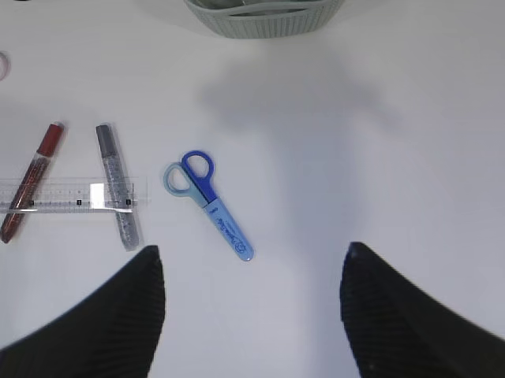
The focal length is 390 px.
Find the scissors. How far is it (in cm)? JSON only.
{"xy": [200, 190], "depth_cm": 38.8}
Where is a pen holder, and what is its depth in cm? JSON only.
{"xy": [276, 19], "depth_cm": 32.5}
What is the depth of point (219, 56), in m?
0.398
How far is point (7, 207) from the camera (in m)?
0.407
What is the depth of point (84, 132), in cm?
40.7
